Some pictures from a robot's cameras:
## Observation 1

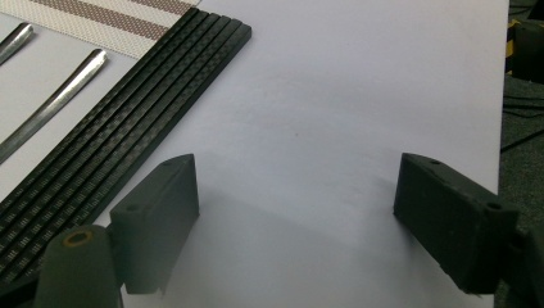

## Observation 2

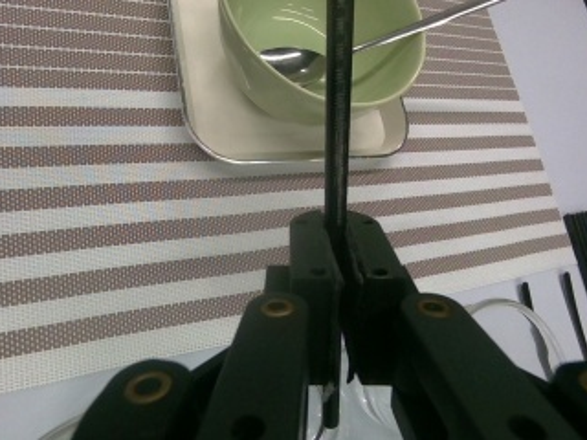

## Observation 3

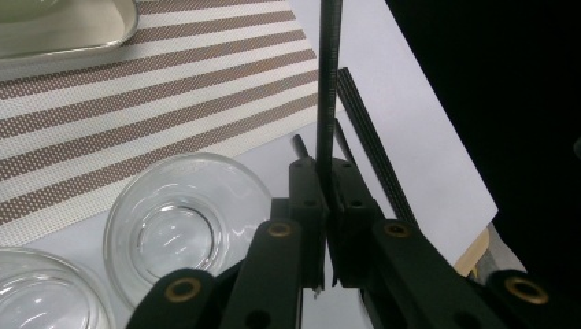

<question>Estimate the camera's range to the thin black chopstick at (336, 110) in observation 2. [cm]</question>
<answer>In camera coordinates, the thin black chopstick at (336, 110) in observation 2 has a depth of 9.0 cm.</answer>
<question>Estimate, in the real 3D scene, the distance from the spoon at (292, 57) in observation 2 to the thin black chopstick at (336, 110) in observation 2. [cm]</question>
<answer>The thin black chopstick at (336, 110) in observation 2 lies at a distance from the spoon at (292, 57) in observation 2 of about 16.1 cm.</answer>
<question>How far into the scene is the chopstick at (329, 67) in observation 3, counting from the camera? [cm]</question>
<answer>The chopstick at (329, 67) in observation 3 lies at roughly 9.2 cm from the camera.</answer>
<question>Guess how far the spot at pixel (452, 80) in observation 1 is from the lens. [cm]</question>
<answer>In camera coordinates, the spot at pixel (452, 80) in observation 1 has a depth of 13.3 cm.</answer>
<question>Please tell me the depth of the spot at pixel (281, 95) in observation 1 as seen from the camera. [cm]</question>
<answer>The camera sees the spot at pixel (281, 95) in observation 1 at a depth of 13.0 cm.</answer>
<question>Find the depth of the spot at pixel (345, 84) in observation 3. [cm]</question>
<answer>The spot at pixel (345, 84) in observation 3 lies at roughly 31.0 cm from the camera.</answer>
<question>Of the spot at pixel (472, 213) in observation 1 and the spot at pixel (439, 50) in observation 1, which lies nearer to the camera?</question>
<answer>Depth-wise, of the spot at pixel (472, 213) in observation 1 and the spot at pixel (439, 50) in observation 1, the nearer is the spot at pixel (472, 213) in observation 1.</answer>
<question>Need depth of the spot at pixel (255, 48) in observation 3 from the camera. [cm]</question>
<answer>The distance between the lens and the spot at pixel (255, 48) in observation 3 is 27.0 cm.</answer>
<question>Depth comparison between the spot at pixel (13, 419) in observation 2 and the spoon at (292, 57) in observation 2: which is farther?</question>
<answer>Of the spot at pixel (13, 419) in observation 2 and the spoon at (292, 57) in observation 2, the camera is farther from the spoon at (292, 57) in observation 2.</answer>
